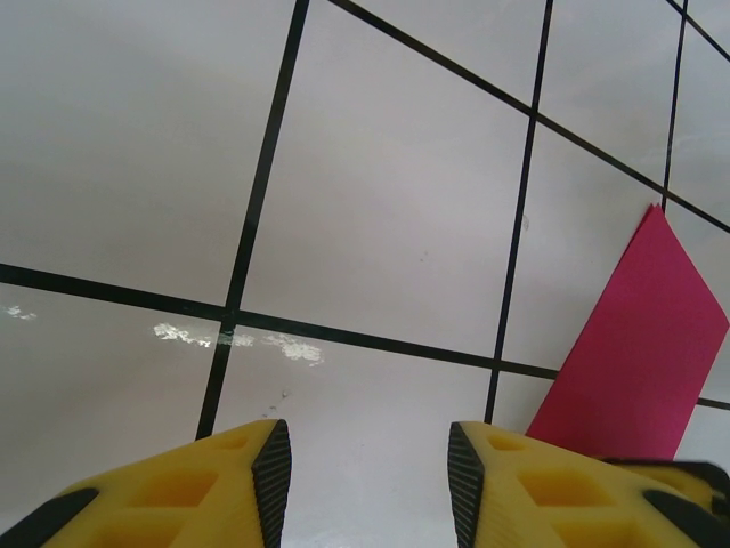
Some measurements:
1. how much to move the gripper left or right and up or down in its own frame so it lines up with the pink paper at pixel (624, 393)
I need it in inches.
right: 4.7, then down: 2.7
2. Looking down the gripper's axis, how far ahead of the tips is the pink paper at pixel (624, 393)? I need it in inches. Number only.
3.7
